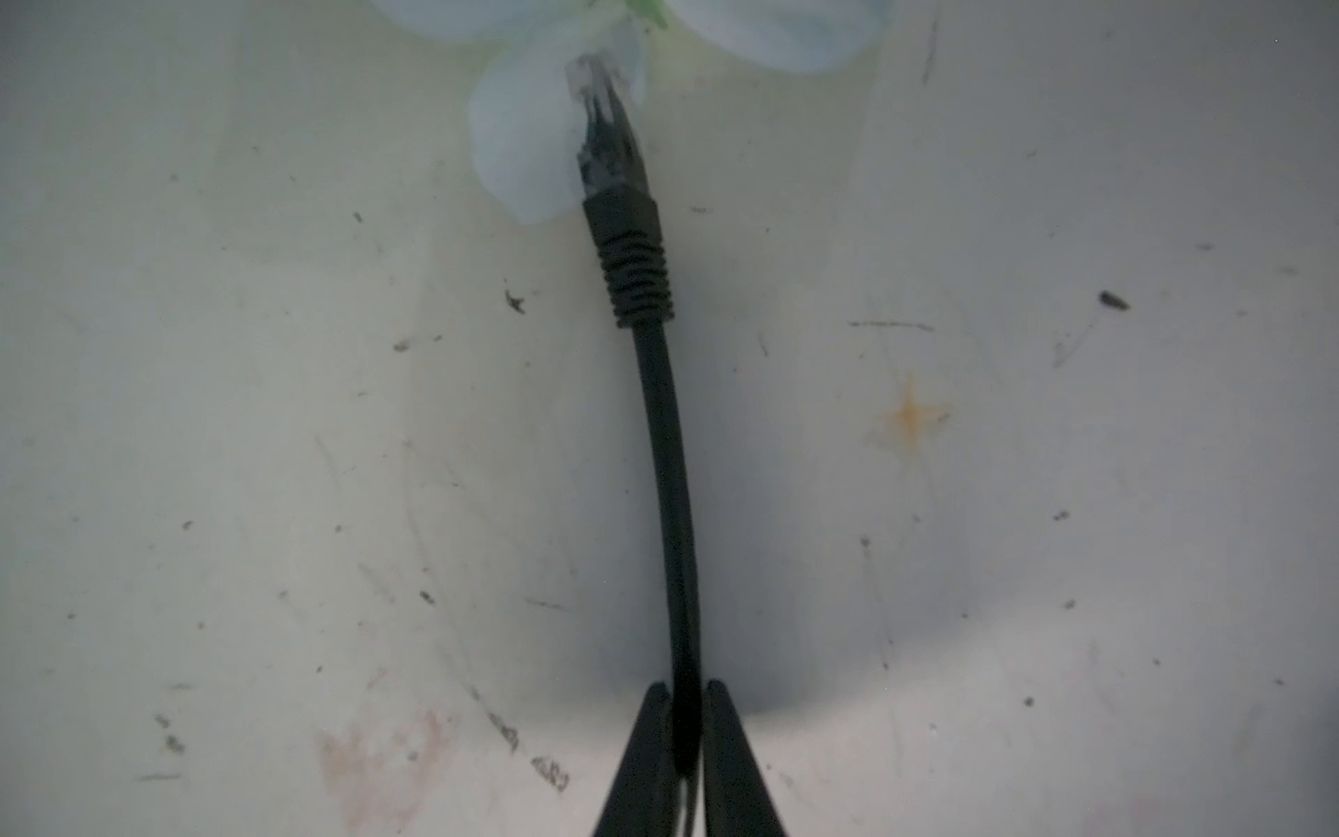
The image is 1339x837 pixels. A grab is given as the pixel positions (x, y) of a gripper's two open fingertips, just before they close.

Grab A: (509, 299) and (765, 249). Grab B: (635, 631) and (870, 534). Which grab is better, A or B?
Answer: A

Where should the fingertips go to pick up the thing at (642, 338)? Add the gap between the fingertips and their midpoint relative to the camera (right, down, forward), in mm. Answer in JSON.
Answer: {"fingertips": [[525, 342], [766, 239]], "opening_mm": 51, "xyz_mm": [-7, -27, 92]}

